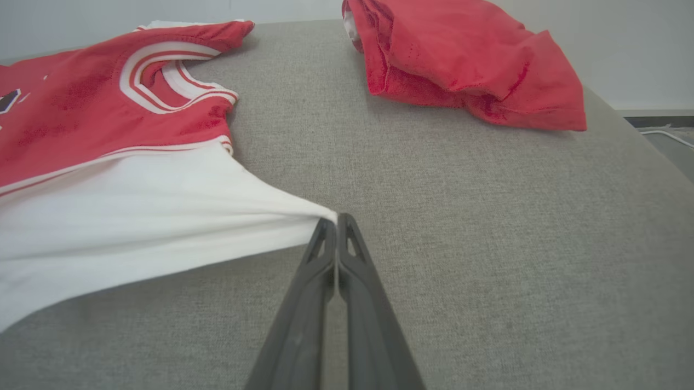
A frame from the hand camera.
Operator: Please report the distance between the lens and the spot at [95, 135]. Use cm. Round it.
Robot: 17 cm or so.
Operator: Farther one, the spot at [457, 69] or the spot at [104, 332]?
Robot: the spot at [457, 69]
Operator: From the camera, how far is the striped collar (cm)? Round it.
Robot: 21 cm from the camera.
